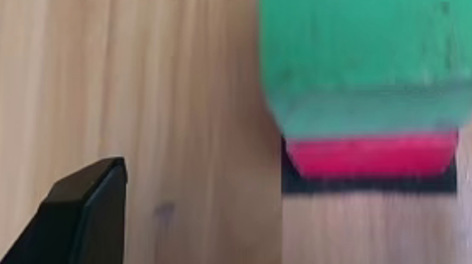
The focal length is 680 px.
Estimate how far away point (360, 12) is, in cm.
12.0
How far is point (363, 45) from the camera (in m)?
0.119
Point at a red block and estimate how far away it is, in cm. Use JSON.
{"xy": [423, 154], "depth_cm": 16.5}
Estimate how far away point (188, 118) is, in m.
0.207
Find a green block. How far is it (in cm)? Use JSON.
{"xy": [374, 19], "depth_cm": 11.9}
